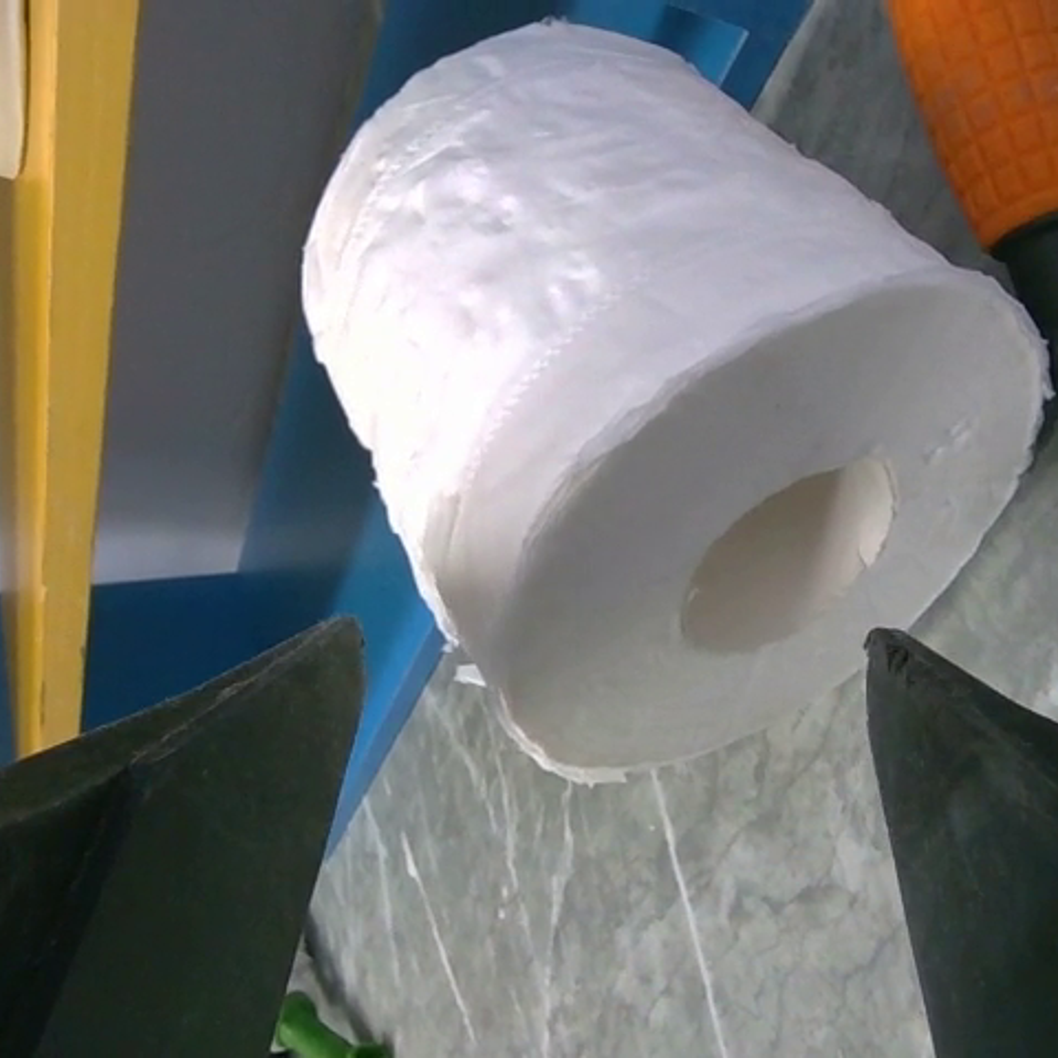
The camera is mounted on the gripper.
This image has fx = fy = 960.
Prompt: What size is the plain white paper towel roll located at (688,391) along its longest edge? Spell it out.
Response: Fourteen centimetres.

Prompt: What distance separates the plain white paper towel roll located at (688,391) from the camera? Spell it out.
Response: Twelve centimetres.

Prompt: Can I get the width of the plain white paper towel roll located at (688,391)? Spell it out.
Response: Nine centimetres.

